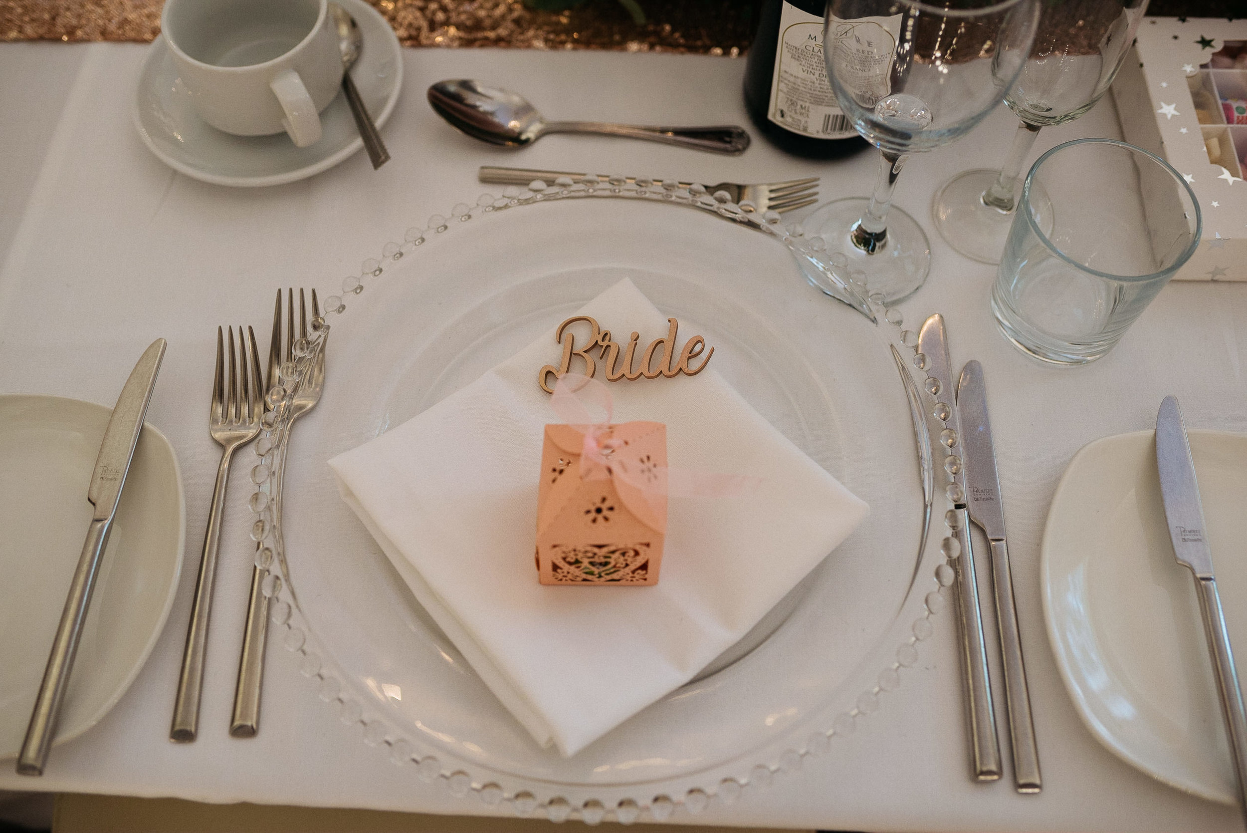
> What depth would a depth sensor at the camera report for the silver butter knife at (963, 550), in centimetres? Roughly is fine. Say it as you would aloud.
Forty-eight centimetres.
> What is the depth value of the peach laser-cut favour box at (602, 504), in centimetres? Roughly is fine. Say it as you would aloud.
Forty-two centimetres.
> Is the silver dinner fork at (260, 600) set back farther from the camera than the point at (643, 3)? Answer yes or no.
No.
> Say the depth of the pink organza ribbon. Report lengths in centimetres. Roughly is fine. Say it as you would aloud.
Forty-three centimetres.
> How far from the camera would you say the white folded napkin is, in centimetres? Roughly is fine. Say it as you would aloud.
Forty-four centimetres.
> Guess how far the point at (71, 531) is from the lens. Report lengths in centimetres. Roughly is fine. Say it as you would aloud.
Forty-nine centimetres.
